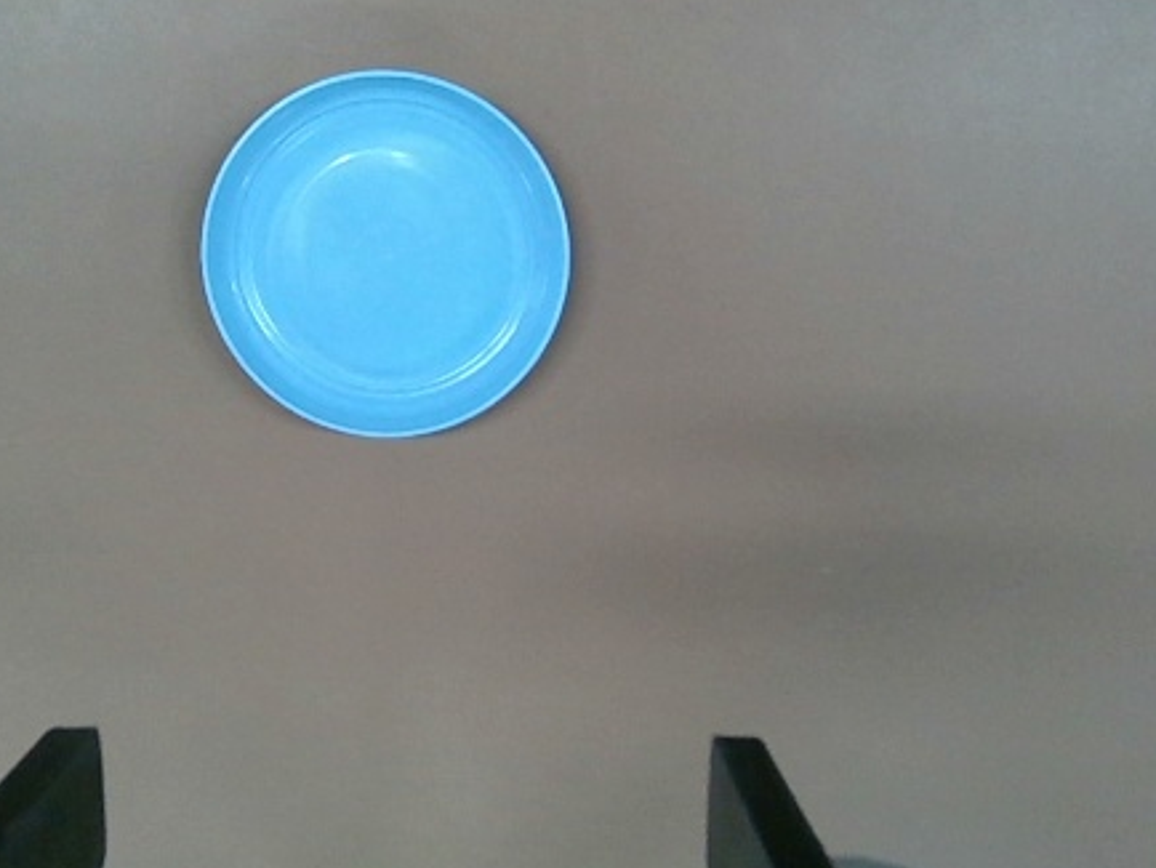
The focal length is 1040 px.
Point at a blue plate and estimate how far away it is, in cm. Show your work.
Position in the image: (384, 217)
Endpoints: (203, 252), (568, 252)
Apparent size = 568 − 203 = 365 px
Actual size ≈ 19.9 cm
Depth = focal length × actual size ÷ apparent size = 1040 × 19.9 ÷ 365 = 56.7 cm
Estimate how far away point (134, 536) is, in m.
0.609
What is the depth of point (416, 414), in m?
0.583
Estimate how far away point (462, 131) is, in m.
0.563
